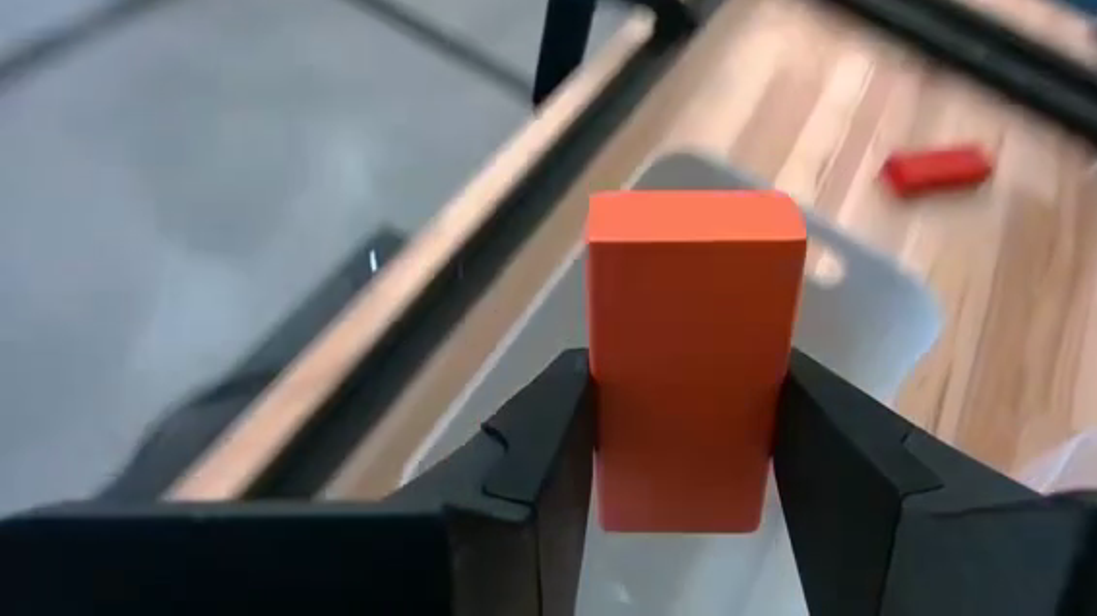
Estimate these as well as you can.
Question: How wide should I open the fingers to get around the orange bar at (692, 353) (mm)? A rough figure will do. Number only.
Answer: 29

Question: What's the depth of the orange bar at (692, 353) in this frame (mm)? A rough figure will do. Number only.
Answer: 90

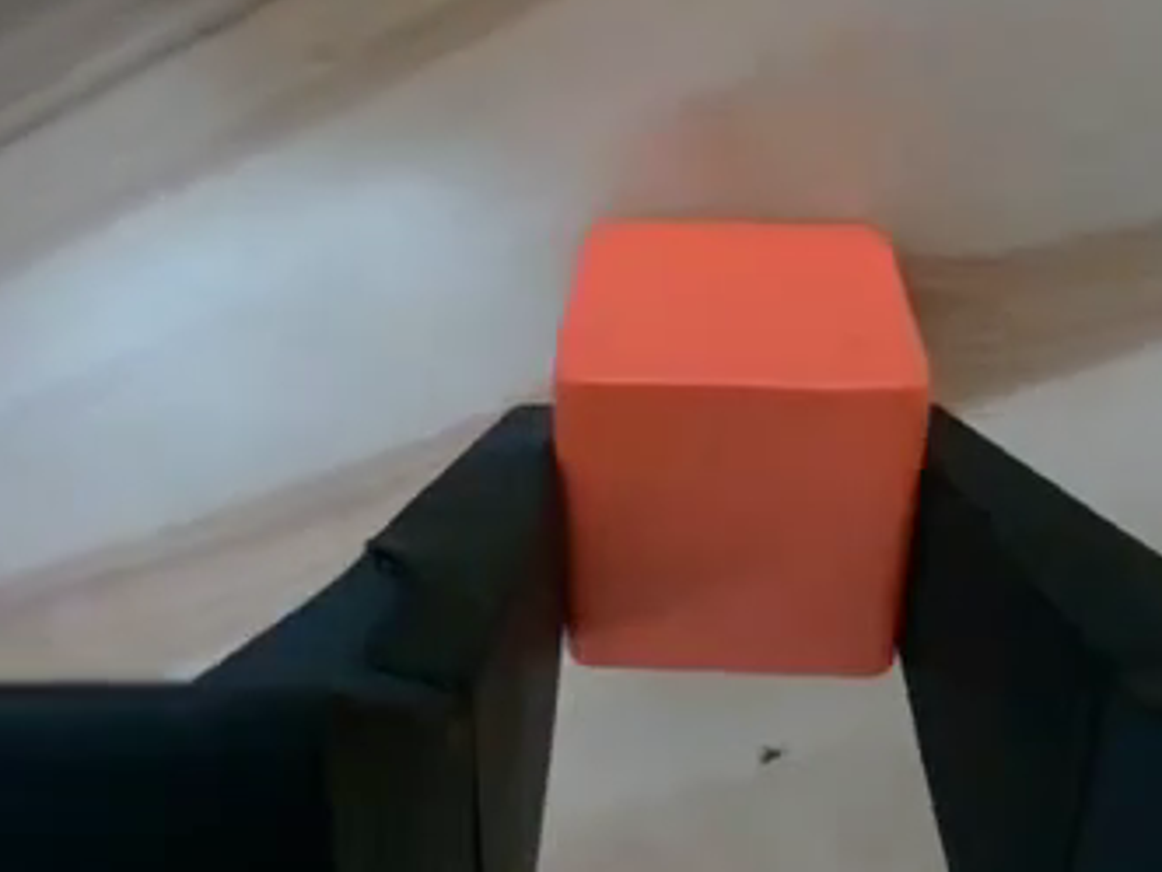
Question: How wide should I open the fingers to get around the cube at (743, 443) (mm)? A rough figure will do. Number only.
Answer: 29

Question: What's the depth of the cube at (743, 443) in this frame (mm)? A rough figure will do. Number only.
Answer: 89

